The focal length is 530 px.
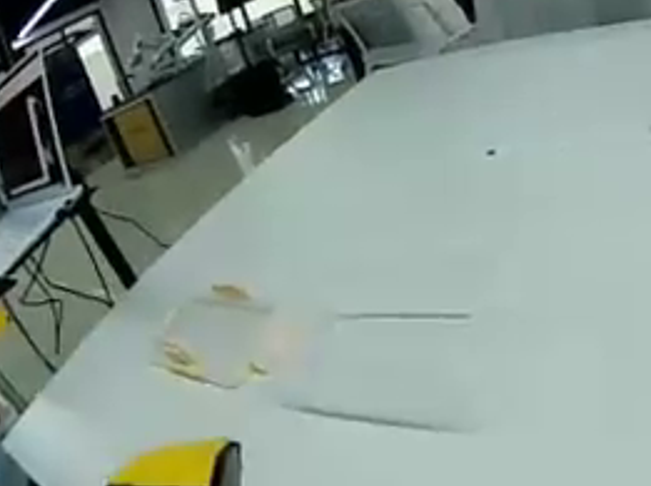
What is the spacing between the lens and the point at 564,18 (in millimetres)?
1018

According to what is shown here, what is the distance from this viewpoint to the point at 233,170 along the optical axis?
3.84 meters

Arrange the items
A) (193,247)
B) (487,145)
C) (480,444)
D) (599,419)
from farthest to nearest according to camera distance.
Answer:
(193,247), (487,145), (480,444), (599,419)

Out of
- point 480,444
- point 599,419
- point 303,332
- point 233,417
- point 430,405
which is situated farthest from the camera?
point 303,332

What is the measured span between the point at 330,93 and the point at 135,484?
4.80 meters

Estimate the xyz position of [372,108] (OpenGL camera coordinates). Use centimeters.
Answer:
(9.0, 27.1, -104.2)

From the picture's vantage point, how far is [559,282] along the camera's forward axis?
0.39m

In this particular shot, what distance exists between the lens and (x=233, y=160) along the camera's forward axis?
13.353 ft

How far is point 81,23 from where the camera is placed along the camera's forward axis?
222.97 inches

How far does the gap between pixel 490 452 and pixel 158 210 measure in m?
3.77

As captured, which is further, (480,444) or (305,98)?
(305,98)

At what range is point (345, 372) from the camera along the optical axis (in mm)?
425

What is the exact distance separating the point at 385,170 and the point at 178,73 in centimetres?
475.4

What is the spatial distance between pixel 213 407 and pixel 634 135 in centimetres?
54.5

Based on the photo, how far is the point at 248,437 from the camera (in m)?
0.41

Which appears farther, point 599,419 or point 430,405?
point 430,405

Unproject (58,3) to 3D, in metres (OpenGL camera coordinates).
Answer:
(-3.474, 2.688, -5.378)

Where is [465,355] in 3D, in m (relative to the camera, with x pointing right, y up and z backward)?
(0.102, -0.085, -0.379)

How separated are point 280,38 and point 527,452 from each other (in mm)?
5603

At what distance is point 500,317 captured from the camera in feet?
1.29

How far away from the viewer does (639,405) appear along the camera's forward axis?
0.884 ft

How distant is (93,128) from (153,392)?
617.9 centimetres

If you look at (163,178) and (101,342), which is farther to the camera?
(163,178)
